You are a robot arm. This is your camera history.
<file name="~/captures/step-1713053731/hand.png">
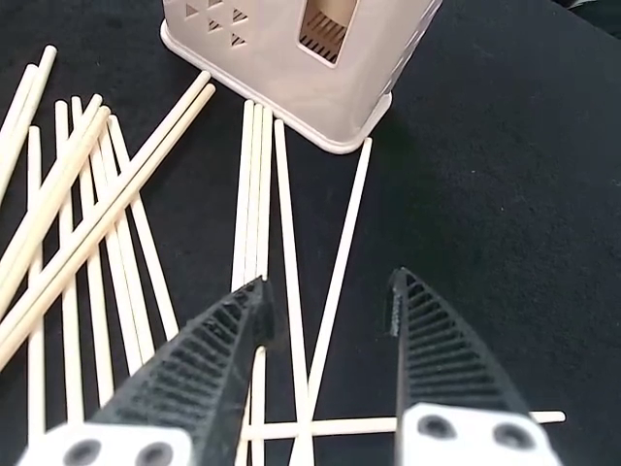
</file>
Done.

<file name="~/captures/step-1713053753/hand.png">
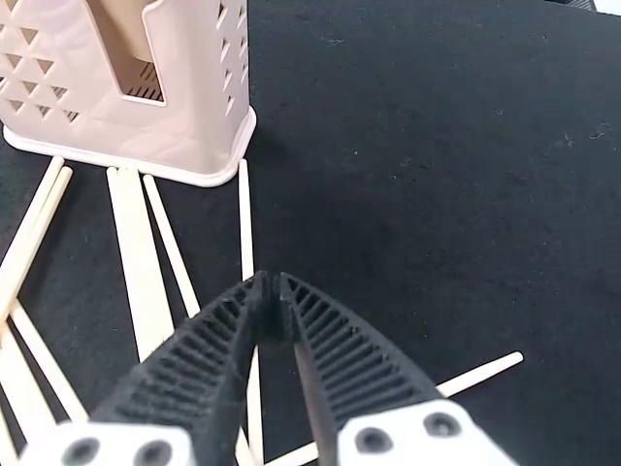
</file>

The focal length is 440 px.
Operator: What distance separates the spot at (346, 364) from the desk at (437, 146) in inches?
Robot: About 7.3 inches.
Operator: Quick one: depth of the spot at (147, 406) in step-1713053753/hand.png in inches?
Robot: The spot at (147, 406) in step-1713053753/hand.png sits about 3.3 inches away.
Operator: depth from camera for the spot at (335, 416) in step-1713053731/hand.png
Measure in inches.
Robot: Estimated at 7.5 inches.
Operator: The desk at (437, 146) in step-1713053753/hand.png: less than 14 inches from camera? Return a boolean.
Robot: True
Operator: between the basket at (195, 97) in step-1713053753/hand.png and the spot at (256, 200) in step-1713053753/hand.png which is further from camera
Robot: Farther: the spot at (256, 200) in step-1713053753/hand.png
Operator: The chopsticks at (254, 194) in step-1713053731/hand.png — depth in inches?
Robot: Approximately 9.0 inches.
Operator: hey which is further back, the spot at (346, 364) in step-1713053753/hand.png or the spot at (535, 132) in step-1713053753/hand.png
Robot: Looks like the spot at (535, 132) in step-1713053753/hand.png.
